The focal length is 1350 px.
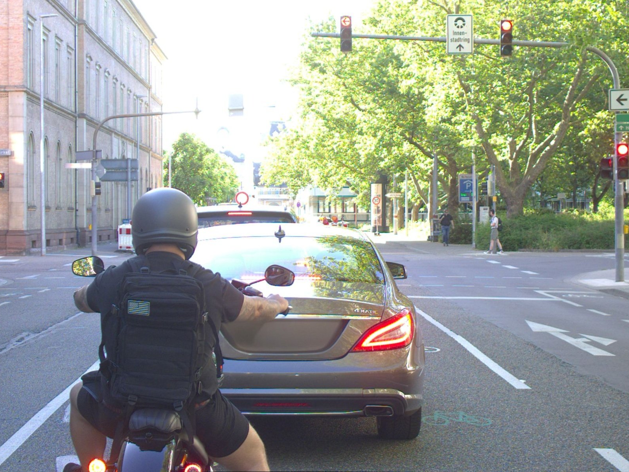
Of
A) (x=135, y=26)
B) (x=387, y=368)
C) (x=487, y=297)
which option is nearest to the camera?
(x=387, y=368)

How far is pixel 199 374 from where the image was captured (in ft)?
15.9

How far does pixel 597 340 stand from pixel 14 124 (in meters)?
34.9

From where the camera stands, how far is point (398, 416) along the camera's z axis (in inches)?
315

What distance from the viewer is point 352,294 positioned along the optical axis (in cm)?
828

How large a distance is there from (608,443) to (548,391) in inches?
99.8

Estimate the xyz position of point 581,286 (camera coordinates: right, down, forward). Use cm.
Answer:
(580, 108, 2940)

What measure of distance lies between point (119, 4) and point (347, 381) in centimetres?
6378

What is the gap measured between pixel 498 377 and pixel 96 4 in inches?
1996

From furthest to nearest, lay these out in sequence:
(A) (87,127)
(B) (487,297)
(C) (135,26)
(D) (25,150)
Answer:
(C) (135,26)
(A) (87,127)
(D) (25,150)
(B) (487,297)

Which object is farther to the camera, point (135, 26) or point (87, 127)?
point (135, 26)

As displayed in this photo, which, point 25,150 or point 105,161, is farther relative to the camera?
point 105,161

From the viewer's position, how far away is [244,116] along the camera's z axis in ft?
170

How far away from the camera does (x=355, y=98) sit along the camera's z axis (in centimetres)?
7639

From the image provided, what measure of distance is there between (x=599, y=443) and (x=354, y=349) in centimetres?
220

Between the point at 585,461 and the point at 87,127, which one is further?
the point at 87,127

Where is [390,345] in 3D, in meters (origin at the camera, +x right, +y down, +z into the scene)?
(0.45, 0.65, 8.03)

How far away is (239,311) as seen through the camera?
5.11 metres

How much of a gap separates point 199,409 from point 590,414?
6.19 metres

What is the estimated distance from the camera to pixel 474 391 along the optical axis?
11.7 metres

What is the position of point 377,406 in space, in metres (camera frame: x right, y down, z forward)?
(0.37, 1.00, 7.96)

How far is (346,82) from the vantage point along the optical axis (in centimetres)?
7796

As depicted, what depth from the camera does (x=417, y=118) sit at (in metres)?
71.9
